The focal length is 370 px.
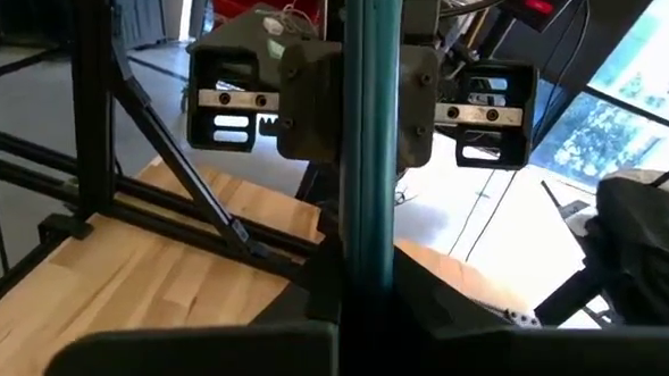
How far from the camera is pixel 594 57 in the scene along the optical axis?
3.141 meters

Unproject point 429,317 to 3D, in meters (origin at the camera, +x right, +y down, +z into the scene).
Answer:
(0.016, 0.022, 0.062)

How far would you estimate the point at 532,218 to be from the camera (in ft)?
9.029

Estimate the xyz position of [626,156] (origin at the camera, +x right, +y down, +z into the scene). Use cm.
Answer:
(283.0, -30.9, 355.0)

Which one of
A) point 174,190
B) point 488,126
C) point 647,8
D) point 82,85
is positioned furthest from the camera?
point 647,8

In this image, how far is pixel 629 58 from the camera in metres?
3.183

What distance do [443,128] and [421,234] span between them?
2091 millimetres

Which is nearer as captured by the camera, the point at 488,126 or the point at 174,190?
the point at 488,126

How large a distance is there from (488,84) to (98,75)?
41.0 centimetres

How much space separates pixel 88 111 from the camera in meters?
0.431

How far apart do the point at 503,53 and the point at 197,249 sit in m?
3.248

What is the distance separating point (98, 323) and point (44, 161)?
302 millimetres

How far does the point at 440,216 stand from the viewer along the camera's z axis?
8.002 ft

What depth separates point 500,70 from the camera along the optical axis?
0.200 meters

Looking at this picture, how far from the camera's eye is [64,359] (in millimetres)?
35

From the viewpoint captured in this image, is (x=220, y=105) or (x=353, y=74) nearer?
(x=353, y=74)

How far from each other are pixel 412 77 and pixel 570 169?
4276mm

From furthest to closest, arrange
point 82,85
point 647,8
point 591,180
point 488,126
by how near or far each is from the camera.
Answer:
point 591,180
point 647,8
point 82,85
point 488,126

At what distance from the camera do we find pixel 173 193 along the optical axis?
59.6 cm

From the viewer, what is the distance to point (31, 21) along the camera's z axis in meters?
2.106

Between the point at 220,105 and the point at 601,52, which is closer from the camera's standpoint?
the point at 220,105

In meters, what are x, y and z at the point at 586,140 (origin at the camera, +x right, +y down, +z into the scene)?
(2.445, -0.463, 3.551)

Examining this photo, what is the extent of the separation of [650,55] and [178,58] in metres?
3.973
